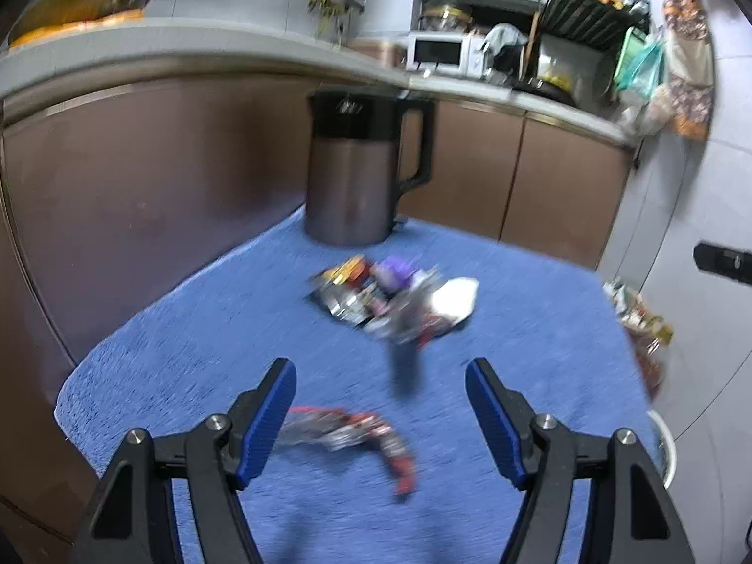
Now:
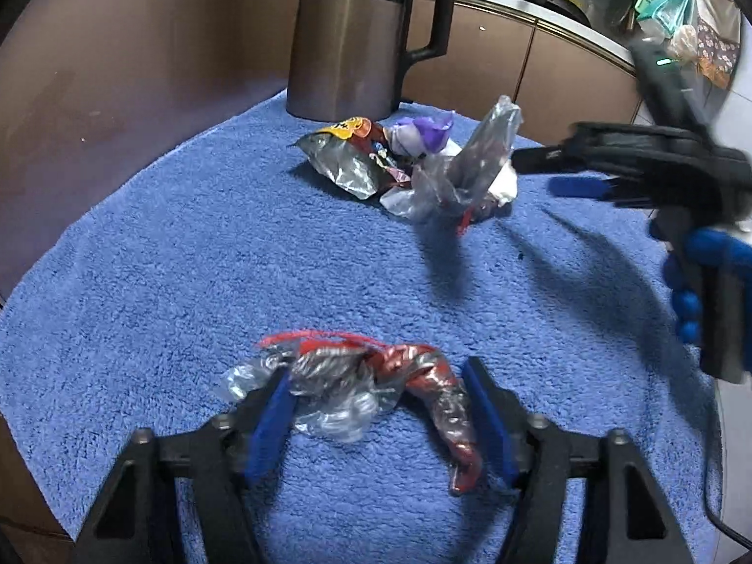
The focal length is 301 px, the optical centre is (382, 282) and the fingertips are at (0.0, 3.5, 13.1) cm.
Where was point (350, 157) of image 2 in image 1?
[346, 294]
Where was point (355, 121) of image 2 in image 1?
[351, 264]
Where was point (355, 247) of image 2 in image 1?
[345, 360]
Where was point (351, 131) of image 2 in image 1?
[347, 275]
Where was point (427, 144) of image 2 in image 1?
[400, 284]
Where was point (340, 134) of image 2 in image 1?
[340, 276]
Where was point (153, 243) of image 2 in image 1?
[211, 343]
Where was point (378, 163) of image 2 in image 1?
[366, 297]
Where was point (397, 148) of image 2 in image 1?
[381, 284]
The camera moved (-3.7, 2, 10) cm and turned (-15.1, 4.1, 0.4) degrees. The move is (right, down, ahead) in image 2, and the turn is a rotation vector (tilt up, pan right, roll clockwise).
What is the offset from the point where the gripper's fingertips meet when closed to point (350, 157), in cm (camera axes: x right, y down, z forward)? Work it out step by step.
Same point in image 1: (346, 294)
Lens distortion: too large to triangulate
Estimated depth ≈ 19.9 cm
Right of the camera ≈ -2.3 cm
Down from the camera ≈ -8.8 cm
From the fingertips = (right, down, depth) − fingertips = (-2.3, -8.8, 19.9) − (0.0, 3.5, 13.1) = (-2.3, -12.3, 6.8) cm
Is that point where the fingertips would close? no
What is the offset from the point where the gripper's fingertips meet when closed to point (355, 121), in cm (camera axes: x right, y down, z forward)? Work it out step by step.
Same point in image 1: (351, 264)
Lens distortion: too large to triangulate
Estimated depth ≈ 21.2 cm
Right of the camera ≈ -2.1 cm
Down from the camera ≈ -12.6 cm
From the fingertips = (right, down, depth) − fingertips = (-2.1, -12.6, 21.2) − (0.0, 3.5, 13.1) = (-2.1, -16.1, 8.1) cm
Is that point where the fingertips would close? no
